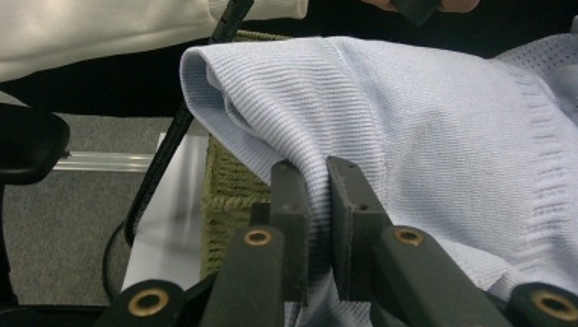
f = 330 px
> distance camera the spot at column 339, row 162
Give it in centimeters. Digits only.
10.4
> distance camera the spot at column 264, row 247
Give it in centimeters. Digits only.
6.7
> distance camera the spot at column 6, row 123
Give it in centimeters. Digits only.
29.2
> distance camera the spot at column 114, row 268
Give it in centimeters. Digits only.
93.7
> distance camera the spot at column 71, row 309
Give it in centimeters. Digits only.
36.8
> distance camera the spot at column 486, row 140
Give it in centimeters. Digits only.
14.5
